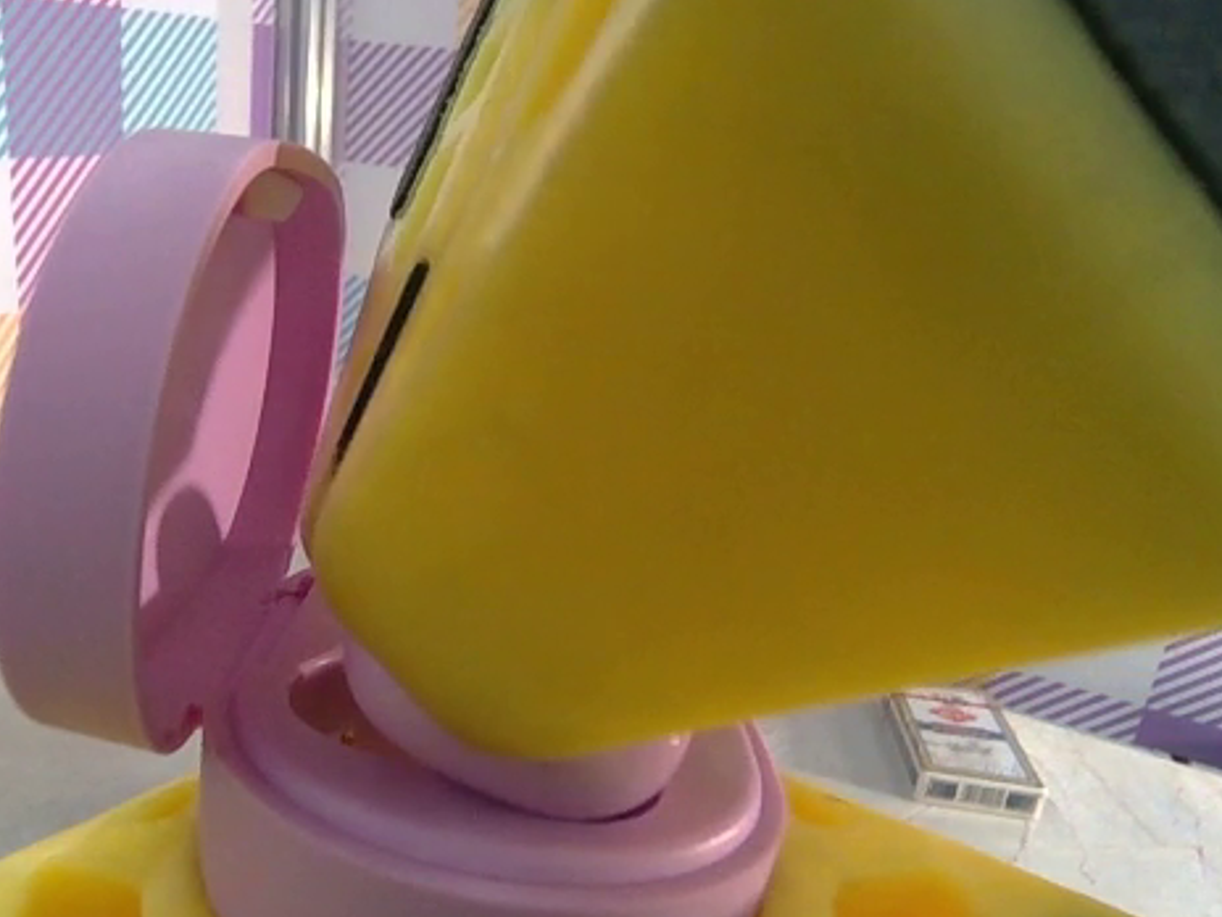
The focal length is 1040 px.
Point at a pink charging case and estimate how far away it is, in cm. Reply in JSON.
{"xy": [451, 907], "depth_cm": 6.1}
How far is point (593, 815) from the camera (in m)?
0.066
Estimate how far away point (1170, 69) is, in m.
0.029
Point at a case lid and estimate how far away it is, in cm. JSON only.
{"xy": [140, 454], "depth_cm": 6.8}
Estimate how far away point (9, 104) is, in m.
0.577
